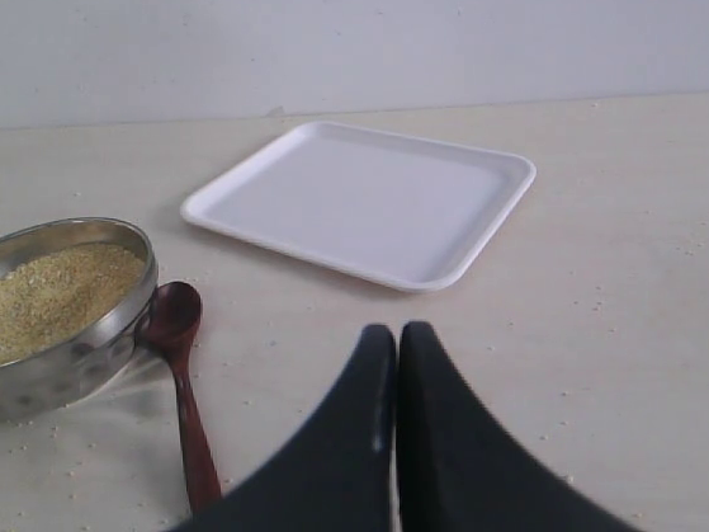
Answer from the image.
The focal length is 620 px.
Up or down in my own frame, to aim at the metal bowl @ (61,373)?
down

Please say if the metal bowl is on the left or right of the tool.
left

Straight-line distance, gripper fingertips to the spoon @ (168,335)? Report lengths in centimetres. Just the number.
31.0

Would the hand remain short of the metal bowl following a 9 cm forward move along its axis? (yes/no)
Yes.

